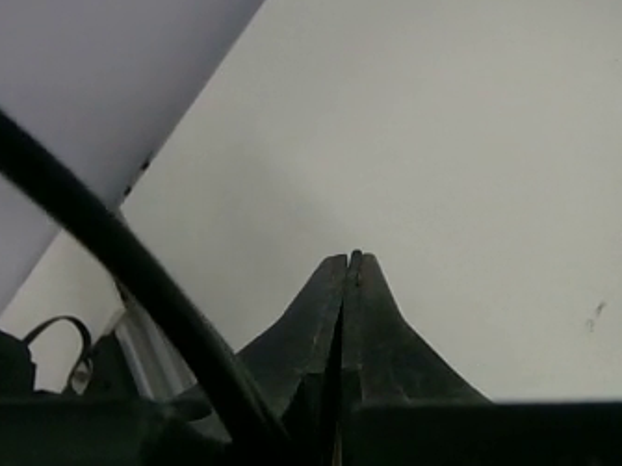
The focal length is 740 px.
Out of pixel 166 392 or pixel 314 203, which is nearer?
pixel 314 203

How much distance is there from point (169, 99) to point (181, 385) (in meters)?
0.318

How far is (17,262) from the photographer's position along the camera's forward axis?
72.7 centimetres

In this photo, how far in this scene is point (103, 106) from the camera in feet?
2.245

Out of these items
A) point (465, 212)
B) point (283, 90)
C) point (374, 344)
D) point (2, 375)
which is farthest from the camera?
point (283, 90)

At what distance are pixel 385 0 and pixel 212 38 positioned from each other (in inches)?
9.88

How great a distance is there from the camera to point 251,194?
51.4 cm

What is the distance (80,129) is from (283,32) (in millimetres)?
229

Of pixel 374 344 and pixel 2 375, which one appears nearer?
pixel 374 344

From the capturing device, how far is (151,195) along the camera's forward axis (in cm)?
62.5

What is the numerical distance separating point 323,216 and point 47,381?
0.306 metres

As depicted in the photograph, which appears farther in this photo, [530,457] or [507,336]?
[507,336]

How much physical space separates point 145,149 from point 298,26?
23.2 cm

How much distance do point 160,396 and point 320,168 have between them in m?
0.182

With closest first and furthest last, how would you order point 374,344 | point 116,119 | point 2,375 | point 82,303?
point 374,344, point 2,375, point 82,303, point 116,119

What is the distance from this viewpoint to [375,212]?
414mm

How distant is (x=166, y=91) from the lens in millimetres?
700

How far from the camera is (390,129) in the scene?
432 millimetres

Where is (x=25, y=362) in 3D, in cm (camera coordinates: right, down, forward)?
(-16.4, 7.4, 44.4)

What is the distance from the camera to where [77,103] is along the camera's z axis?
675 mm

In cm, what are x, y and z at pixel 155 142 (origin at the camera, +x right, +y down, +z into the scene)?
(-15.0, -8.9, 72.1)

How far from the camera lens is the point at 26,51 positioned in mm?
636

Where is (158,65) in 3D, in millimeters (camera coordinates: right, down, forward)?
(-141, -156, 686)
